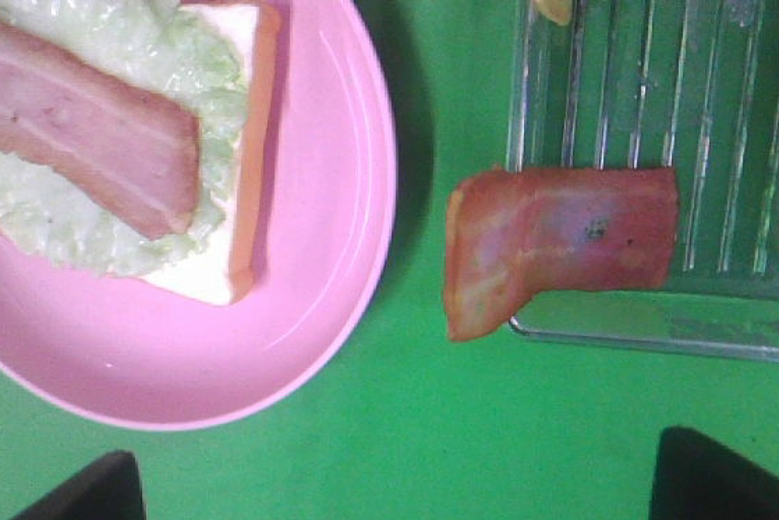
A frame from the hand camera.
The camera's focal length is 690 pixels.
To spot the plate at pixel (126,354) near the beginning of an edge-to-edge sweep of the photo, should the sweep begin at the left or right edge?

Left

With 12 o'clock as straight ahead, which is closer to the direction of the bacon strip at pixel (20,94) for a viewer in front of the camera looking back at it: 9 o'clock or 3 o'clock?

3 o'clock

Poking the bacon strip so it moves away from the image's vertical centre line: left or right side?

Right

